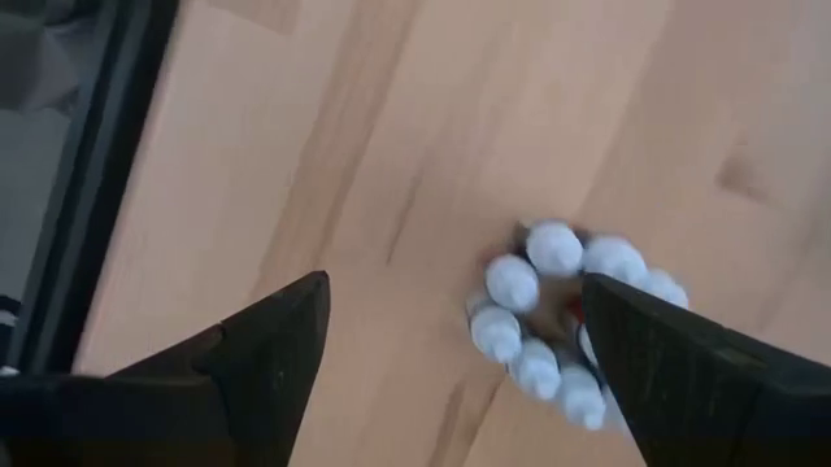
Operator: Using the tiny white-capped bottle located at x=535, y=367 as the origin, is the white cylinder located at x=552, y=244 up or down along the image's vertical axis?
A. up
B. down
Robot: A
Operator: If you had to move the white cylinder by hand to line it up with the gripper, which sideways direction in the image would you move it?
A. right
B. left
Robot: B
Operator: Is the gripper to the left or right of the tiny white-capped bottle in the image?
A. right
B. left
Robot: B
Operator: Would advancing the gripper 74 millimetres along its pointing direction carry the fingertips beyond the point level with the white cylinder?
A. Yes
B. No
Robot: A
